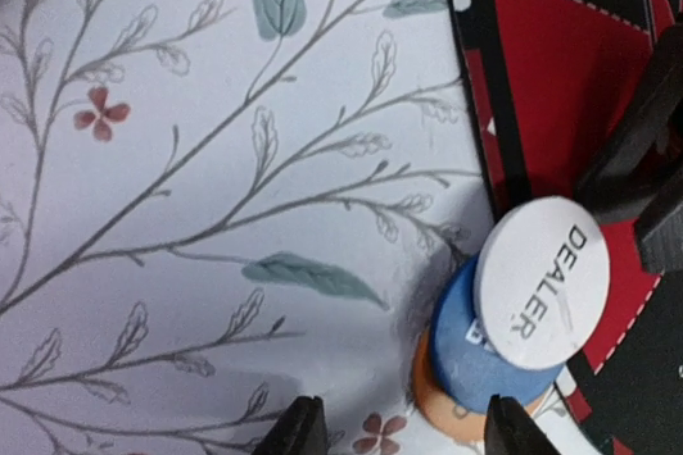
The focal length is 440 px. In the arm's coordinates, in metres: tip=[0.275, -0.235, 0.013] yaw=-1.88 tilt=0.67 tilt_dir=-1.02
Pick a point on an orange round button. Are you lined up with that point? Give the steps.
Orange round button: at (434, 391)
Going straight down, the gripper lands at: (384, 399)
Offset right in the picture ≈ 0.013 m
Offset up in the picture ≈ 0.001 m
Picture right, in the arm's axes = (cos(yaw), sin(yaw)) = (cos(-1.88), sin(-1.88)) = (-0.304, -0.953)
Picture up, in the arm's axes = (-sin(yaw), cos(yaw)) = (0.953, -0.304)
Move = offset right × picture right + offset up × picture up = 0.013 × (-0.304, -0.953) + 0.001 × (0.953, -0.304) = (-0.003, -0.013) m
Target = tip + move = (0.275, -0.235) + (-0.003, -0.013) = (0.272, -0.248) m
Length of the move = √((-0.003)² + (-0.013)²) = 0.013 m
Lined up (within 0.02 m)? 0.013 < 0.02, so yes
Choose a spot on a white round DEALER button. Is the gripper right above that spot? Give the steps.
White round DEALER button: at (544, 282)
Going straight down, the gripper lands at: (384, 399)
Offset right in the picture ≈ 0.040 m
Offset up in the picture ≈ 0.030 m
Picture right, in the arm's axes = (cos(yaw), sin(yaw)) = (cos(-1.88), sin(-1.88)) = (-0.304, -0.953)
Picture up, in the arm's axes = (-sin(yaw), cos(yaw)) = (0.953, -0.304)
Move = offset right × picture right + offset up × picture up = 0.040 × (-0.304, -0.953) + 0.030 × (0.953, -0.304) = (0.016, -0.047) m
Target = tip + move = (0.275, -0.235) + (0.016, -0.047) = (0.291, -0.282) m
Length of the move = √(0.016² + (-0.047)²) = 0.050 m
Lined up (within 0.02 m)? 0.050 ≥ 0.02, so no
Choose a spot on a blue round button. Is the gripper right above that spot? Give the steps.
Blue round button: at (475, 353)
Going straight down, the gripper lands at: (384, 399)
Offset right in the picture ≈ 0.021 m
Offset up in the picture ≈ 0.012 m
Picture right, in the arm's axes = (cos(yaw), sin(yaw)) = (cos(-1.88), sin(-1.88)) = (-0.304, -0.953)
Picture up, in the arm's axes = (-sin(yaw), cos(yaw)) = (0.953, -0.304)
Move = offset right × picture right + offset up × picture up = 0.021 × (-0.304, -0.953) + 0.012 × (0.953, -0.304) = (0.005, -0.024) m
Target = tip + move = (0.275, -0.235) + (0.005, -0.024) = (0.280, -0.259) m
Length of the move = √(0.005² + (-0.024)²) = 0.025 m
Lined up (within 0.02 m)? 0.025 ≥ 0.02, so no
